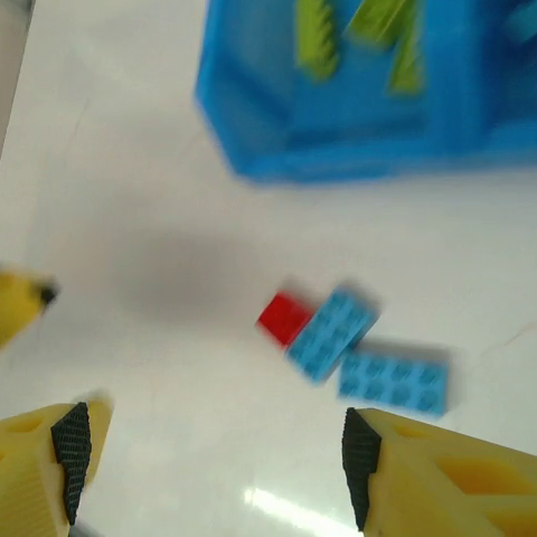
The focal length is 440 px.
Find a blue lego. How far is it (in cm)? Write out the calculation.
Location: (412, 385)
Endpoints: (341, 374), (445, 390)
Size in the image = √((445 − 341)² + (390 − 374)²) = 105 px
Physical size ≈ 6.3 cm
Distance = focal length × physical size / size in the image = 440 × 6.3 / 105 = 26.4 cm
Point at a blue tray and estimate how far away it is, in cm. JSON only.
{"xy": [492, 109], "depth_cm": 24.8}
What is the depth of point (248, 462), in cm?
34.8
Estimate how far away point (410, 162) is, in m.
0.264
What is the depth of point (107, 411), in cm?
22.2
